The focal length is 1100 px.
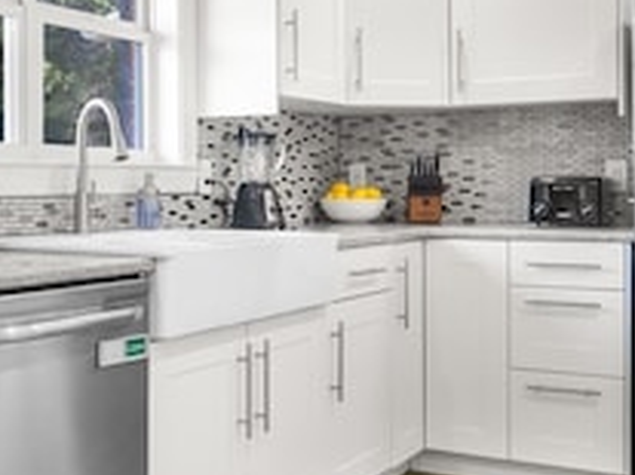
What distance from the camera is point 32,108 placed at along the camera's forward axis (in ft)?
10.3

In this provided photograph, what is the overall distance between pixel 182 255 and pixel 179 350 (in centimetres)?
24

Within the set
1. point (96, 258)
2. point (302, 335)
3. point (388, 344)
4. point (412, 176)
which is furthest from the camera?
point (412, 176)

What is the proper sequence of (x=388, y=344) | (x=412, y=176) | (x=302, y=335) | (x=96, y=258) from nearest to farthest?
(x=96, y=258) → (x=302, y=335) → (x=388, y=344) → (x=412, y=176)

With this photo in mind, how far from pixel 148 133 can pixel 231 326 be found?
1.08 meters

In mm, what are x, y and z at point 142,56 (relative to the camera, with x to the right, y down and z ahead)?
(-606, -625, 3737)

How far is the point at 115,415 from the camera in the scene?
237cm

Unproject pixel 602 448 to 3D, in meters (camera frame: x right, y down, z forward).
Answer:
(0.94, 0.71, 3.92)

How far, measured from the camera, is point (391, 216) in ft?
15.7

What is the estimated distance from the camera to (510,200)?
457 cm

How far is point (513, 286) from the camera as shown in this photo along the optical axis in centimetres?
402

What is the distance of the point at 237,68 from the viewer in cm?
376

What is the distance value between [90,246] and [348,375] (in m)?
1.15

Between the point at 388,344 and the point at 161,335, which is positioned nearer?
the point at 161,335

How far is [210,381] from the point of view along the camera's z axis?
2.80 meters

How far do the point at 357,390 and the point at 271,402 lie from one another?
24.0 inches

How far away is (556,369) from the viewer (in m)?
3.98

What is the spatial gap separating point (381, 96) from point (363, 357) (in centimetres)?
111

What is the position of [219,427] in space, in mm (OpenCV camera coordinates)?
(-260, 489, 2856)

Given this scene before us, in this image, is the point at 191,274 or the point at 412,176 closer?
the point at 191,274

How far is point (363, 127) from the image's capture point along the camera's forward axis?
4835mm

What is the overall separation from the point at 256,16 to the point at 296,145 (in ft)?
2.78
